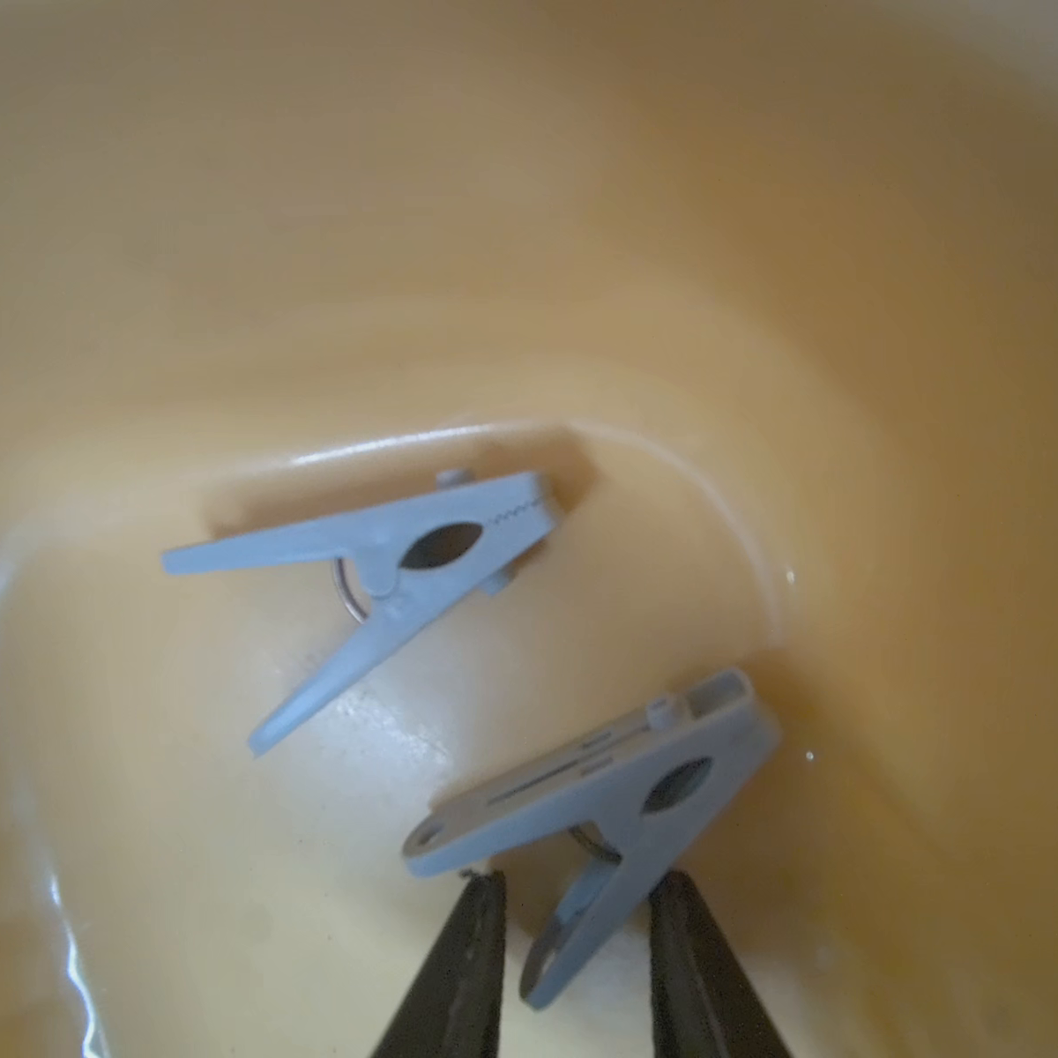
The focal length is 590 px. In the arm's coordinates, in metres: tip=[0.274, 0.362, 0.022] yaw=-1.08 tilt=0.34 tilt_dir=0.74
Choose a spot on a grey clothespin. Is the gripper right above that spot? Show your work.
Grey clothespin: pixel (645, 780)
Spot straight below the gripper: (581, 897)
Offset right in the image ≈ 0.009 m
Offset up in the image ≈ 0.023 m
Image right, in the arm's axes = (cos(yaw), sin(yaw)) = (cos(-1.08), sin(-1.08)) = (0.471, -0.882)
Image up, in the arm's axes = (-sin(yaw), cos(yaw)) = (0.882, 0.471)
Move = offset right × image right + offset up × image up = 0.009 × (0.471, -0.882) + 0.023 × (0.882, 0.471) = (0.025, 0.003) m
Goal = tip + move = (0.274, 0.362) + (0.025, 0.003) = (0.299, 0.365) m
Distance to move = √(0.025² + 0.003²) = 0.025 m
Lined up (within 0.02 m)? 0.025 ≥ 0.02, so no
